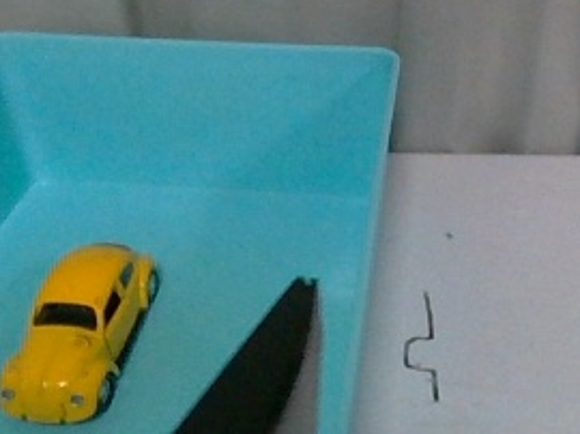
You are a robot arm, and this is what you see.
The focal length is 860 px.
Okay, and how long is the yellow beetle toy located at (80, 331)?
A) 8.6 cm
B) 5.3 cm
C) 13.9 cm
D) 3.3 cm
A) 8.6 cm
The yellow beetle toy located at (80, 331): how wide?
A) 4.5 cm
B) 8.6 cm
A) 4.5 cm
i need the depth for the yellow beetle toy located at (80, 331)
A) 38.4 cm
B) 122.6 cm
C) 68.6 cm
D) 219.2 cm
A) 38.4 cm
